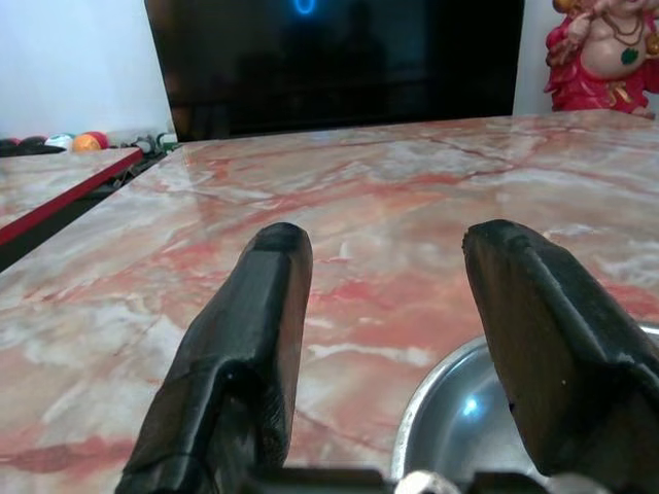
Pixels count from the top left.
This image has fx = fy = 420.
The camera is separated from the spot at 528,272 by 7.0 cm.
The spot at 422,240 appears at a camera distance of 34.6 cm.
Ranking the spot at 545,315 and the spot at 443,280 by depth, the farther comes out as the spot at 443,280.
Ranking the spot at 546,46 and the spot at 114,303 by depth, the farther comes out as the spot at 546,46.
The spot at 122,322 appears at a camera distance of 28.0 cm.
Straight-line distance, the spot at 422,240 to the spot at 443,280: 6.3 cm.
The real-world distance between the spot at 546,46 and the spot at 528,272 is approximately 133.8 cm.
